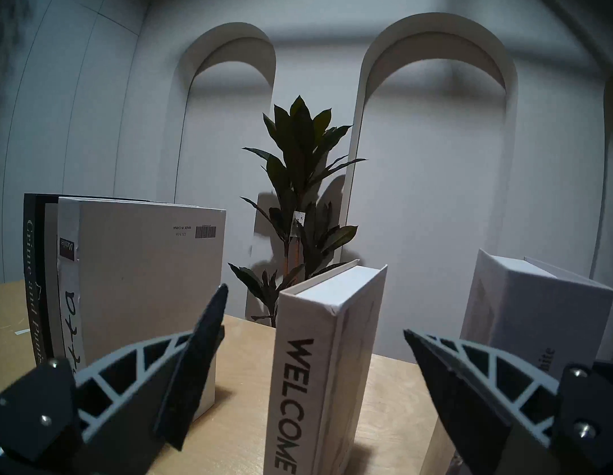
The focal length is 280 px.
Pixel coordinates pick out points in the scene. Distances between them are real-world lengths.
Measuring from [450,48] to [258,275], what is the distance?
1.725 metres

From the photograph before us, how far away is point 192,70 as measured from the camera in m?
1.929

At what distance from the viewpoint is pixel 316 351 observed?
0.125 meters

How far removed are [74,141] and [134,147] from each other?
404mm

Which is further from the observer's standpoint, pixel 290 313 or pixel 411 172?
pixel 411 172

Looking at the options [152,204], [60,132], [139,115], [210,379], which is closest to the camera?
[152,204]

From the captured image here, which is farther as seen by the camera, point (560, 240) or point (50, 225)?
point (560, 240)

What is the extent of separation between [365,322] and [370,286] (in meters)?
0.028

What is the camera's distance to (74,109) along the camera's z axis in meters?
1.556

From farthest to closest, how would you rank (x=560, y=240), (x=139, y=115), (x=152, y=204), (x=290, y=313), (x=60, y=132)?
(x=139, y=115) > (x=60, y=132) > (x=560, y=240) > (x=152, y=204) > (x=290, y=313)

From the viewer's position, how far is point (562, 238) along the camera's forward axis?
3.671 feet

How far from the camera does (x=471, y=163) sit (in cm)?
141.7

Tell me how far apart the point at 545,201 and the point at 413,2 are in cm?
123.6

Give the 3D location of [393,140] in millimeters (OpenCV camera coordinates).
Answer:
(492, -557, 1556)

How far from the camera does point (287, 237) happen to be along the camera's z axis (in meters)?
1.396

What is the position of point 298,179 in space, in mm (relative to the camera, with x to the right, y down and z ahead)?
(-39, -276, 1311)

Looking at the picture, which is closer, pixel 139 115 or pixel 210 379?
pixel 210 379

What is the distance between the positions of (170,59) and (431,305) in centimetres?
233.4

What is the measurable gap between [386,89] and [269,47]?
2.745 feet

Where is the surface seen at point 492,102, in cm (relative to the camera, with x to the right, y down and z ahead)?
(100.9, -74.9, 136.6)

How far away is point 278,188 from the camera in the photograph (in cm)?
136.0

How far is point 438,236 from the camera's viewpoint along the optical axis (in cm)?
148.3

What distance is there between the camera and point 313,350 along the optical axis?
0.412 ft
